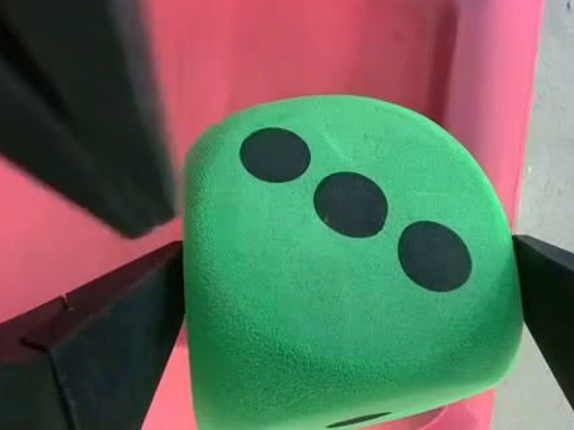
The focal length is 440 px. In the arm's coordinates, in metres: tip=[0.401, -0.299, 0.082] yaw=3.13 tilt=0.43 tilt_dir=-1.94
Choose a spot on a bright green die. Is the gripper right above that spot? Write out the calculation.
Bright green die: pixel (348, 258)
Where the gripper would land: (362, 263)
Error right in the image ≈ -0.007 m
Error up in the image ≈ 0.004 m
Image right, in the arm's axes = (cos(yaw), sin(yaw)) = (cos(3.13), sin(3.13)) = (-1.000, 0.012)
Image up, in the arm's axes = (-sin(yaw), cos(yaw)) = (-0.012, -1.000)
Move = error right * image right + error up * image up = -0.007 * (-1.000, 0.012) + 0.004 * (-0.012, -1.000) = (0.007, -0.004) m
Goal = tip + move = (0.401, -0.299) + (0.007, -0.004) = (0.408, -0.303) m
Length of the move = sqrt(0.007^2 + (-0.004)^2) = 0.008 m
Lined up (within 0.02 m)? 0.008 < 0.02, so yes
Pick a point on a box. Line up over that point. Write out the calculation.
Box: pixel (294, 33)
Where the gripper would land: (362, 263)
Error right in the image ≈ -0.009 m
Error up in the image ≈ 0.092 m
Image right, in the arm's axes = (cos(yaw), sin(yaw)) = (cos(3.13), sin(3.13)) = (-1.000, 0.012)
Image up, in the arm's axes = (-sin(yaw), cos(yaw)) = (-0.012, -1.000)
Move = error right * image right + error up * image up = -0.009 * (-1.000, 0.012) + 0.092 * (-0.012, -1.000) = (0.008, -0.092) m
Goal = tip + move = (0.401, -0.299) + (0.008, -0.092) = (0.409, -0.391) m
Length of the move = sqrt(0.008^2 + (-0.092)^2) = 0.092 m
Already lined up (within 0.02 m)? 0.092 >= 0.02, so no
